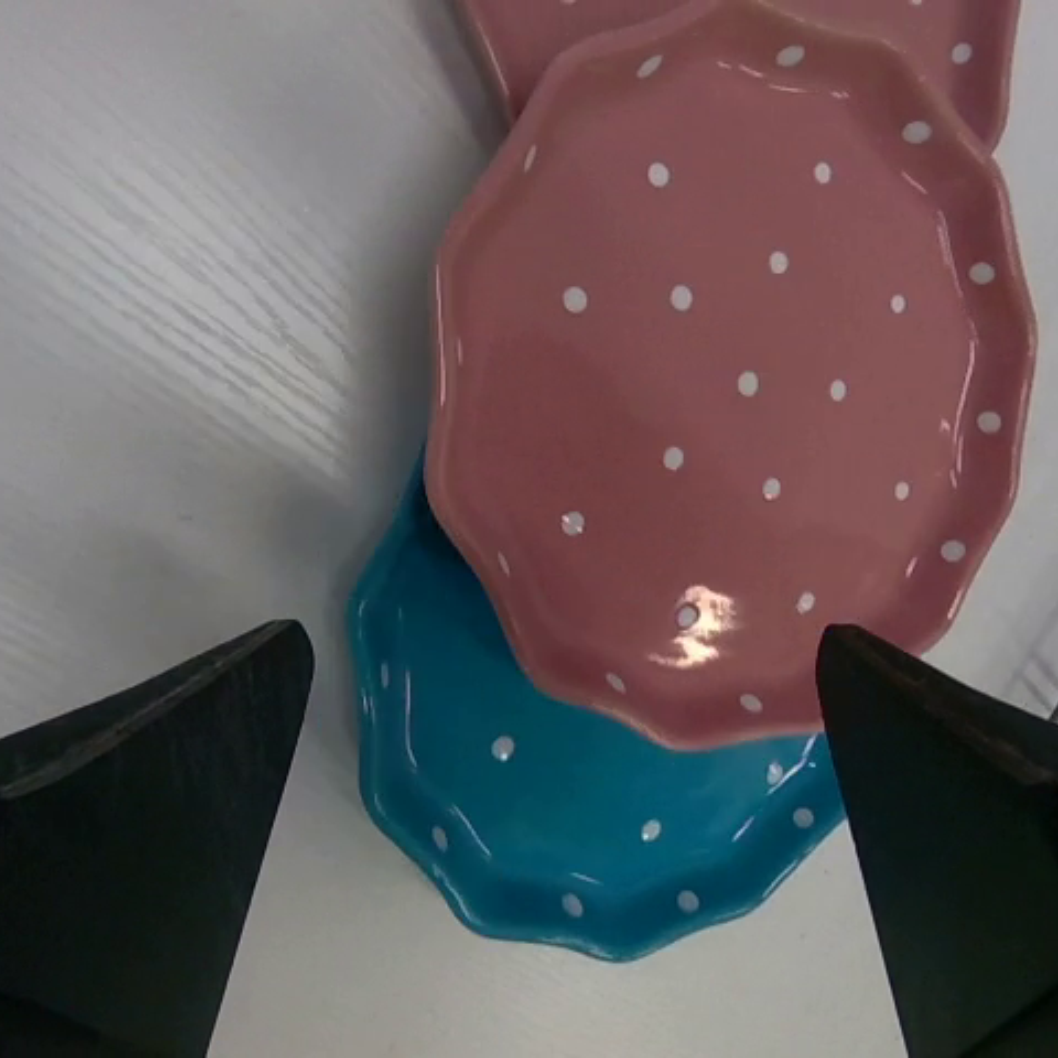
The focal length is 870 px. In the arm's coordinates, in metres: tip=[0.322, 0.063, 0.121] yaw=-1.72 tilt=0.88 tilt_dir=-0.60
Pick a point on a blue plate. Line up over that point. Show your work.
Blue plate: at (563, 847)
Where the gripper would land: (414, 572)
Gap right in the picture ≈ 0.048 m
Gap up in the picture ≈ -0.091 m
Picture right, in the arm's axes = (cos(yaw), sin(yaw)) = (cos(-1.72), sin(-1.72)) = (-0.149, -0.989)
Picture up, in the arm's axes = (-sin(yaw), cos(yaw)) = (0.989, -0.149)
Move = gap right × picture right + gap up × picture up = 0.048 × (-0.149, -0.989) + (-0.091) × (0.989, -0.149) = (-0.097, -0.034) m
New position = tip + move = (0.322, 0.063) + (-0.097, -0.034) = (0.225, 0.029) m
Distance to move = √((-0.097)² + (-0.034)²) = 0.103 m
Lined up to begin with (within 0.02 m)? 0.103 ≥ 0.02, so no
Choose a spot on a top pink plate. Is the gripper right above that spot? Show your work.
Top pink plate: at (726, 375)
Where the gripper would land: (414, 572)
Gap right in the picture ≈ 0.086 m
Gap up in the picture ≈ 0.053 m
Picture right, in the arm's axes = (cos(yaw), sin(yaw)) = (cos(-1.72), sin(-1.72)) = (-0.149, -0.989)
Picture up, in the arm's axes = (-sin(yaw), cos(yaw)) = (0.989, -0.149)
Move = gap right × picture right + gap up × picture up = 0.086 × (-0.149, -0.989) + 0.053 × (0.989, -0.149) = (0.040, -0.093) m
New position = tip + move = (0.322, 0.063) + (0.040, -0.093) = (0.362, -0.030) m
Distance to move = √(0.040² + (-0.093)²) = 0.101 m
Lined up (within 0.02 m)? 0.101 ≥ 0.02, so no
